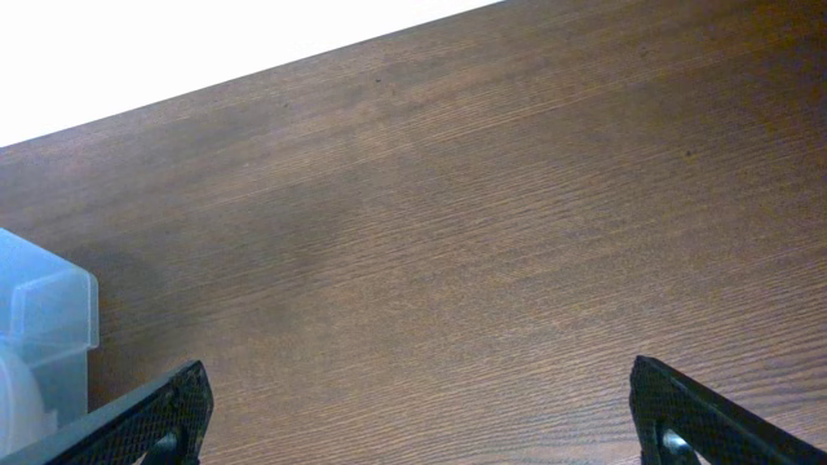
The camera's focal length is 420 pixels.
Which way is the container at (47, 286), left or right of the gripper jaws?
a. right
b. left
b
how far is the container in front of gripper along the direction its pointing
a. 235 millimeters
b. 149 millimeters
a
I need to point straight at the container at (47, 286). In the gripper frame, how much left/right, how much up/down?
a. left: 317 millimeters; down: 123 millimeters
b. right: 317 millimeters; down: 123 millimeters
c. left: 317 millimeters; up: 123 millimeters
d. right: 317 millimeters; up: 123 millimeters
a
